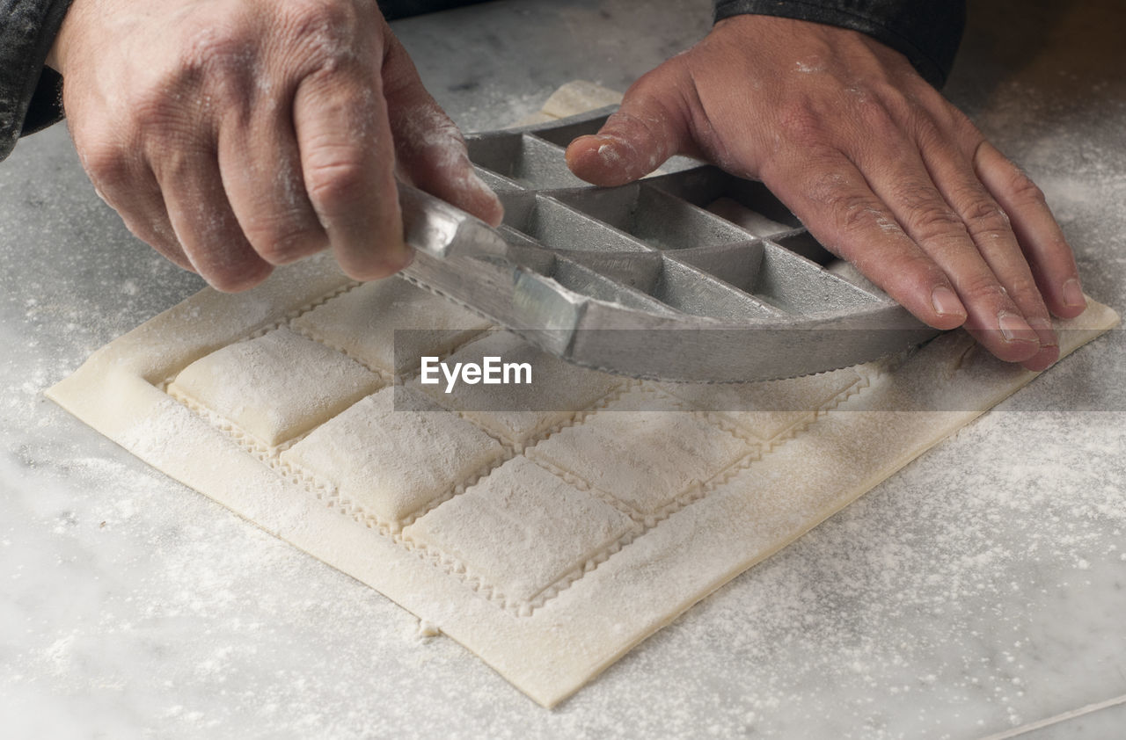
I want to know how far the pasta dough sheet seen at x=521, y=469 is from the camera. A rough figure will do. Tell me briefly. The camera is 57 centimeters from the pasta dough sheet seen at x=521, y=469.
How far away from the viewer does the metal ravioli mold sit? A rough figure will do. Tell me briefly. It's 59 centimeters away.
how far the pasta dough sheet seen at x=521, y=469 from the metal ravioli mold seen at x=662, y=270
A rough figure will do. Tell me briefly. ~9 centimeters
Roughly how far is point x=486, y=441 from point x=114, y=587 in the actual scene? A rough figure will do. Tell me briefly. Best guess: 14 centimeters.
Range to point x=114, y=587? A rough figure will do. Tell me briefly. Depth: 55 centimeters.
